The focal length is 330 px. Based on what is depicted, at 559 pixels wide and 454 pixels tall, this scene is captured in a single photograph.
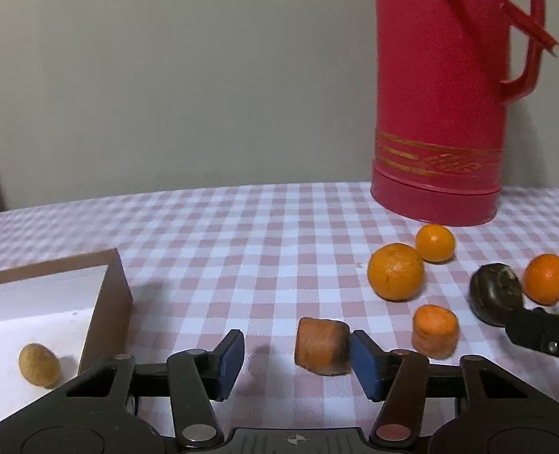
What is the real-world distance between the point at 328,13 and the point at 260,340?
38.1cm

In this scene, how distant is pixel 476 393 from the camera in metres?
0.065

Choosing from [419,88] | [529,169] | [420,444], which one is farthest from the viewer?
[529,169]

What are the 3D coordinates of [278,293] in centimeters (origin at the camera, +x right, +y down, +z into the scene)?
(-0.1, 4.6, 22.4)

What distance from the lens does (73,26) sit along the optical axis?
0.360 meters

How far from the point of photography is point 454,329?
5.93 inches

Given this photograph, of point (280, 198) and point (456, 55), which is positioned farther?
point (280, 198)

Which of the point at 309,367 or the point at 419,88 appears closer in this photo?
the point at 309,367

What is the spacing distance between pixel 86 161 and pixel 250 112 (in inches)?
11.02

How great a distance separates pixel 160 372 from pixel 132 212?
0.323 metres

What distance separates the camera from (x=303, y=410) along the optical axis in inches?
5.54

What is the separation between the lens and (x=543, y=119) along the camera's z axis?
36.5cm

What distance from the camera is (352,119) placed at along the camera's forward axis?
1.349 feet

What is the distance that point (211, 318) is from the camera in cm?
20.5

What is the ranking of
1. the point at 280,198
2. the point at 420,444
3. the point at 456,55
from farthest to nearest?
the point at 280,198
the point at 456,55
the point at 420,444

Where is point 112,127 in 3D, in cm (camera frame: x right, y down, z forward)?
(-25.1, -15.3, 43.5)

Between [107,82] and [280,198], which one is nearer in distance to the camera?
[280,198]

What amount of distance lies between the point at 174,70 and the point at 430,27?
31.9cm

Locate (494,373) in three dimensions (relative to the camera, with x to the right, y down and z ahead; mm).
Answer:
(61, 41, 73)

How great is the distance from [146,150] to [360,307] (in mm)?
386

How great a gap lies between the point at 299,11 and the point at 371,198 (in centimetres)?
25.4

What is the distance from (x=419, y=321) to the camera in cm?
16.0

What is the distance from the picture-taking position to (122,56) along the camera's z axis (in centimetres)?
38.6
